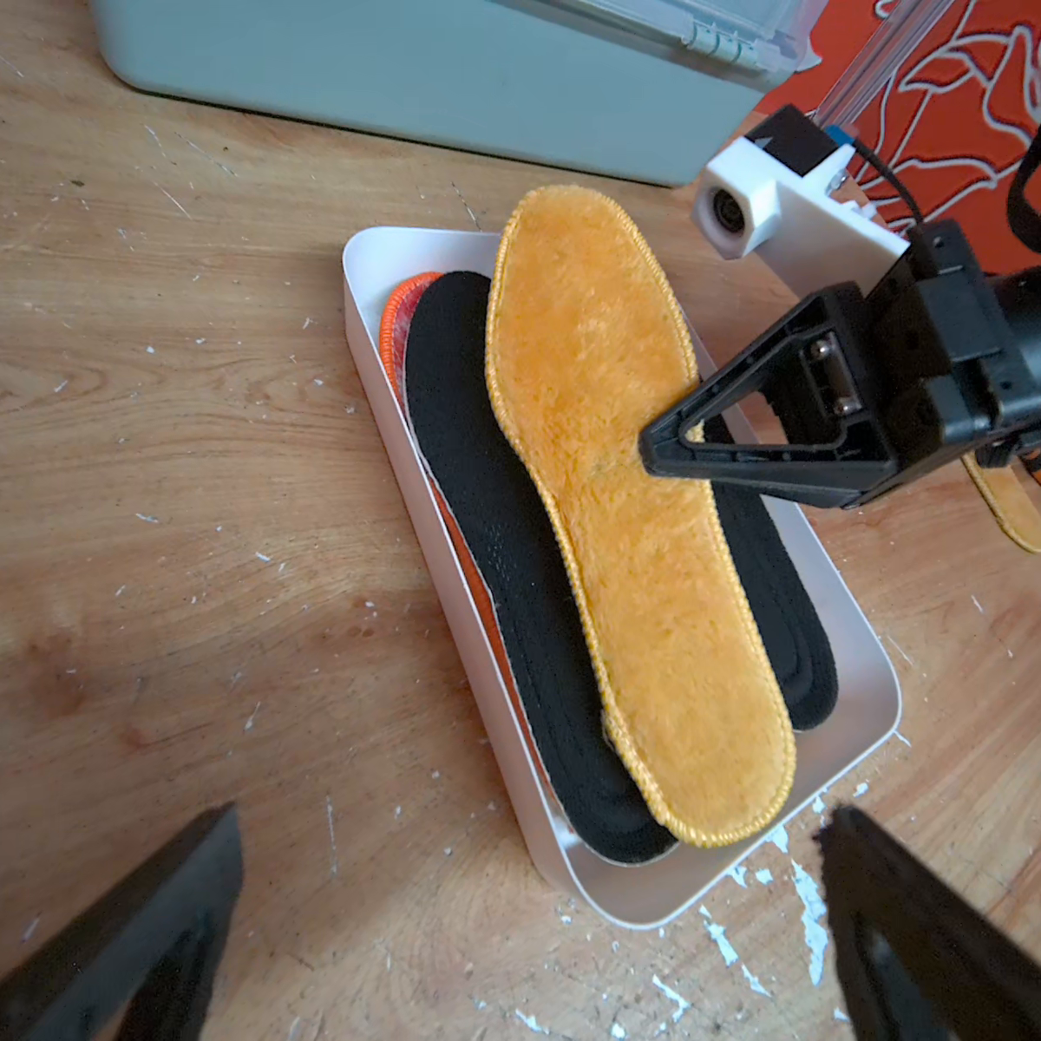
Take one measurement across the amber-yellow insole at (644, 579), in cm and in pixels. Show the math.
True size ≈ 23.8 cm
Edge pixels: (543, 189), (714, 845)
Size in the image = √((714 - 543)² + (845 - 189)²) = 678 px
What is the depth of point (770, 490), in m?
0.220
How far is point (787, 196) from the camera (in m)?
0.225
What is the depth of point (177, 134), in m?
0.282
